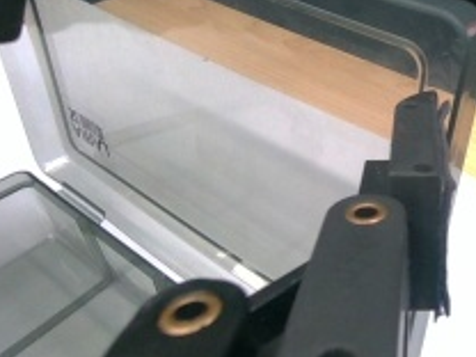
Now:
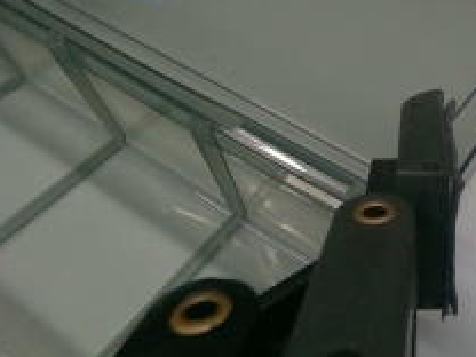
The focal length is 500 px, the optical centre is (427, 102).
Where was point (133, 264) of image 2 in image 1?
out of view
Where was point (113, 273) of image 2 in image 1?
out of view
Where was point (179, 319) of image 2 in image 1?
on the gripper
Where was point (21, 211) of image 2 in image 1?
out of view
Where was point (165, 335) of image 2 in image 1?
on the gripper
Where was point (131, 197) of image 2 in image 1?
out of view
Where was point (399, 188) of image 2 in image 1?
on the gripper
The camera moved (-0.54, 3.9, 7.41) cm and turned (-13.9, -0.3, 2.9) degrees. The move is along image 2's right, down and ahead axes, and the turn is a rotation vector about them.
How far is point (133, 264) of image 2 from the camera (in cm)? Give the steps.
Match in image 1: out of view, so can't triangulate
Depth ≈ 12.6 cm
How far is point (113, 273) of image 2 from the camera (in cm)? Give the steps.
Match in image 1: out of view, so can't triangulate
Depth ≈ 12.5 cm
